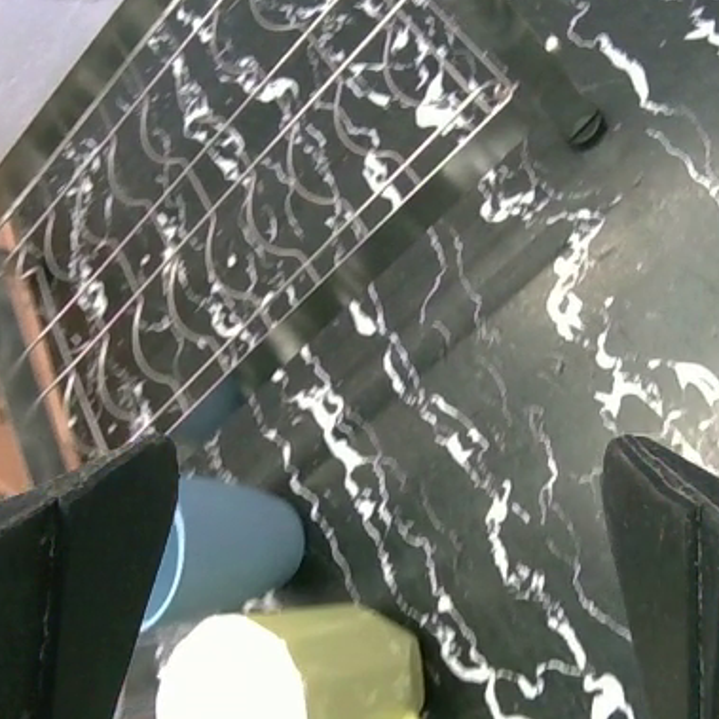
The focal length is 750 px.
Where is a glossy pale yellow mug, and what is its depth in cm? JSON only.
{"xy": [279, 704], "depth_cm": 28.9}
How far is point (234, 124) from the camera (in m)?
0.53
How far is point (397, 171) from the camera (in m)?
0.44
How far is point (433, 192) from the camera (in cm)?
42.7
